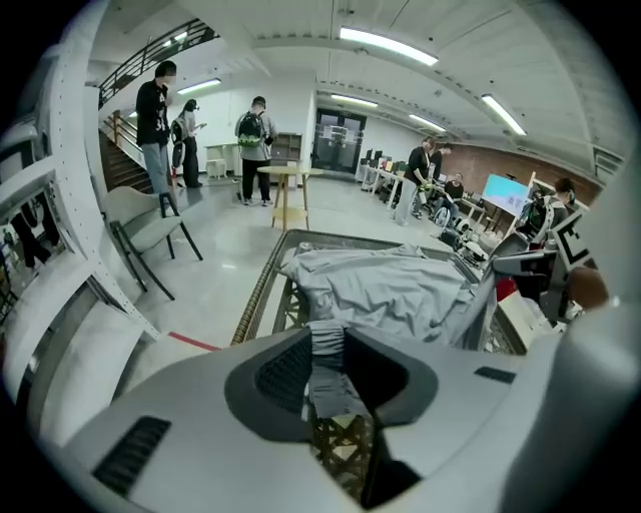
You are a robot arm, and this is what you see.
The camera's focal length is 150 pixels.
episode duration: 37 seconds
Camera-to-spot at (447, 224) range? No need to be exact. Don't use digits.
Two hundred ninety-four centimetres
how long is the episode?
37 seconds
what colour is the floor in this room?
the floor is a pale grey or white.
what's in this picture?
a wide fisheye view of a big indoor workspace with several people standing around, a chair, a round table, and some grey cloth lying in front of the gripper.
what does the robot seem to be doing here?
it looks like it's handling a piece of fabric, maybe to fold or straighten it.
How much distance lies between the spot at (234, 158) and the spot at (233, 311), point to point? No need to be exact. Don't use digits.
Three hundred fifty-four centimetres
